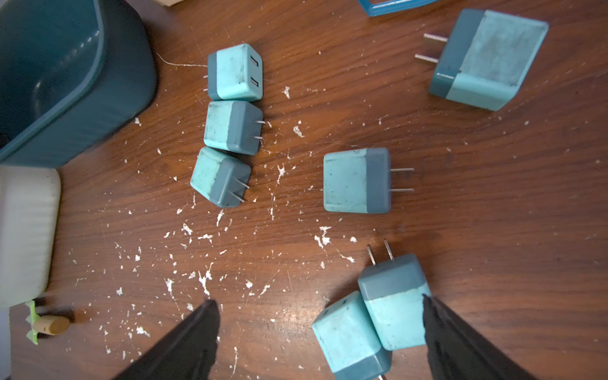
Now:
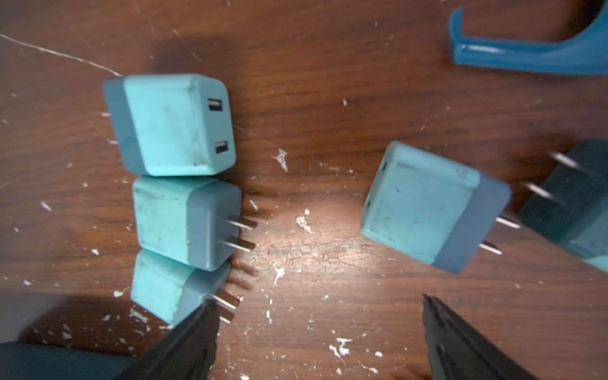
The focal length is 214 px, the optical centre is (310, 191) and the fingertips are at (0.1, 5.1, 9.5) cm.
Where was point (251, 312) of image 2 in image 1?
[260, 211]
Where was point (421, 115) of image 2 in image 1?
[360, 48]
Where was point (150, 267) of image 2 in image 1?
[205, 154]
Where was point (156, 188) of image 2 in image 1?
[219, 102]
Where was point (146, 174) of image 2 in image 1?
[216, 97]
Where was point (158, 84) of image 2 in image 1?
[230, 48]
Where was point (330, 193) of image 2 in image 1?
[313, 106]
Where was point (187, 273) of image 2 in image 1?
[224, 157]
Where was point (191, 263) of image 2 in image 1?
[228, 145]
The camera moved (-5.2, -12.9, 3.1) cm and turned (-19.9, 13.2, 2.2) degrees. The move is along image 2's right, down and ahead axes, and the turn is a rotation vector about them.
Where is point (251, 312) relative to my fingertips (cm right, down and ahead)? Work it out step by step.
Same point in image 1: (260, 211)
Lens distortion: small
With the camera's turn undone = (260, 211) rotated by (19.9, -13.2, -2.2) degrees = (201, 137)
Parallax in y = 137 - 312 = -175 px
Pixels from centre = 137 - 191 = -54 px
Depth = (focal length × move down - pixels from centre × move ahead) / parallax = (214 × (-12.9) - (-54) × 3.1) / (-175) = (-2760.6 - (-167.4)) / (-175) = -2593.2 / (-175) = 14.8 cm
Right of the camera ≈ -4.1 cm
Down from the camera ≈ 7.8 cm
From the fingertips = (right, down, depth) - fingertips = (-4.1, 7.8, 14.8) - (0.1, 5.1, 9.5) = (-4.2, 2.7, 5.3) cm
Between the fingers? no
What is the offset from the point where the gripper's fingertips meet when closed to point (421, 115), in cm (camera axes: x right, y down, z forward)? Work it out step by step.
Same point in image 1: (360, 48)
Lens distortion: small
With the camera's turn undone = (360, 48) rotated by (19.9, -13.2, -2.2) degrees = (310, -93)
Parallax in y = -93 - 115 = -208 px
Pixels from centre = -93 - 191 = -284 px
Depth = (focal length × move down - pixels from centre × move ahead) / parallax = (214 × (-12.9) - (-284) × 3.1) / (-208) = (-2760.6 - (-880.4)) / (-208) = -1880.2 / (-208) = 9.0 cm
Right of the camera ≈ 4.7 cm
Down from the camera ≈ -3.0 cm
From the fingertips = (right, down, depth) - fingertips = (4.7, -3.0, 9.0) - (0.1, 5.1, 9.5) = (4.6, -8.1, -0.5) cm
Between the fingers? no
